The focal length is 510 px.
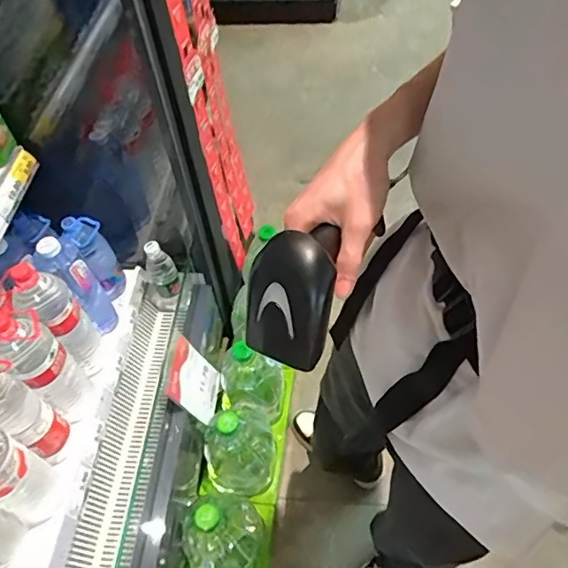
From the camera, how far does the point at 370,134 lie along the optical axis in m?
0.400

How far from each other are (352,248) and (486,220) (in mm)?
99

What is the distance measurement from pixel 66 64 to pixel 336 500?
3.989 feet

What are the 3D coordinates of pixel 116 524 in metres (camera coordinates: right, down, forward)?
(-0.333, 0.477, 1.019)

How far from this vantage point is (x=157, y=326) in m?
1.249

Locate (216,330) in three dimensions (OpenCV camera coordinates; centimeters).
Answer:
(-19.4, 13.3, 146.9)

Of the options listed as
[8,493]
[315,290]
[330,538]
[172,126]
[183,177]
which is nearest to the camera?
[315,290]

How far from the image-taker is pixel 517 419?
31.2 cm

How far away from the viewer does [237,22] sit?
2644 millimetres

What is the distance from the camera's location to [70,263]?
996 mm

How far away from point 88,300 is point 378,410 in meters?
0.781

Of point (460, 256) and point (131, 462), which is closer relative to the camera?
point (460, 256)

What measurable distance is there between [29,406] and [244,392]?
61.6cm

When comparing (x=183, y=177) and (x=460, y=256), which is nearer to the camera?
(x=460, y=256)

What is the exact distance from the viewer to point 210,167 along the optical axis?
125.1 cm

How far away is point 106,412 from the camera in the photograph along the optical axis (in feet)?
3.535

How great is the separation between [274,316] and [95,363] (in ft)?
2.745

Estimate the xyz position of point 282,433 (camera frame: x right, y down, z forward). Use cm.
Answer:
(-0.4, 39.9, 137.2)

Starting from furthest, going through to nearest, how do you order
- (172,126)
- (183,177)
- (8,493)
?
(183,177)
(172,126)
(8,493)

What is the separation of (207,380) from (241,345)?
12.8cm

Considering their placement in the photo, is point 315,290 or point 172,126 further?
point 172,126

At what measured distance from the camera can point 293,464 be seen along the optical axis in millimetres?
1394

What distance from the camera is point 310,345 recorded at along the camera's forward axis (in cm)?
38.1
